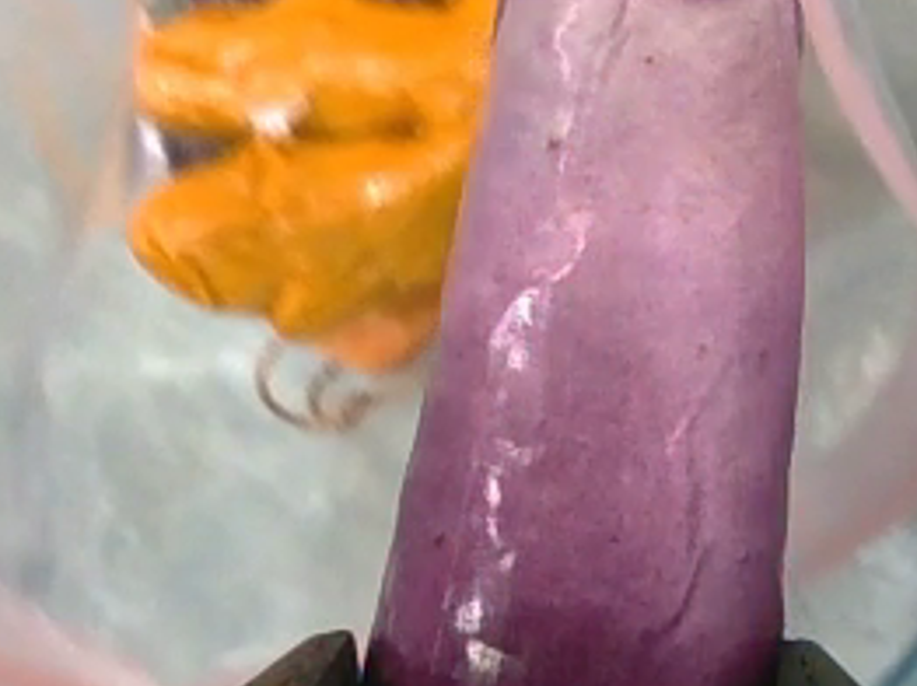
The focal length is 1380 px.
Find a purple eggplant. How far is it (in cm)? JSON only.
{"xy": [568, 673], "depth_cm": 12.4}
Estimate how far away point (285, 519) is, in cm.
30.7
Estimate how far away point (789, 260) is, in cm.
12.8
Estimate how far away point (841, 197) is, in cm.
23.2
